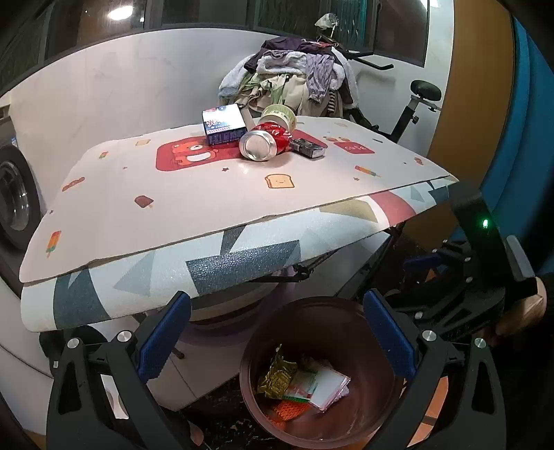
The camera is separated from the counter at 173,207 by 25.1 centimetres.
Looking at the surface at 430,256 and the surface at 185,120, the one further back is the surface at 185,120.
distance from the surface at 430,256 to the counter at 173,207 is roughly 33.2 centimetres
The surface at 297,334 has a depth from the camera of 41.3 centimetres.
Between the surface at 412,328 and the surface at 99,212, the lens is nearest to the surface at 412,328.
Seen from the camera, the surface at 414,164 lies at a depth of 46.3 centimetres.
